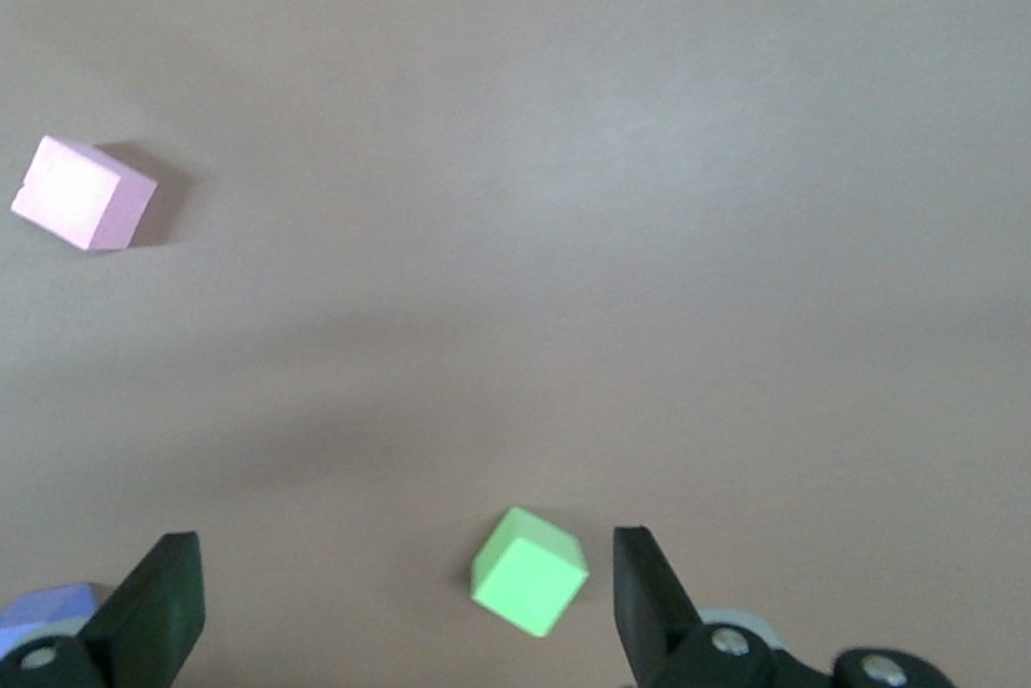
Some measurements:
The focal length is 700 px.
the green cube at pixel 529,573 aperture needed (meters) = 0.078
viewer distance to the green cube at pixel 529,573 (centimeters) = 51.5
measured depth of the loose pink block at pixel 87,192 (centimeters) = 49.3
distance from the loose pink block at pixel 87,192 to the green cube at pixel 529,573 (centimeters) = 42.0
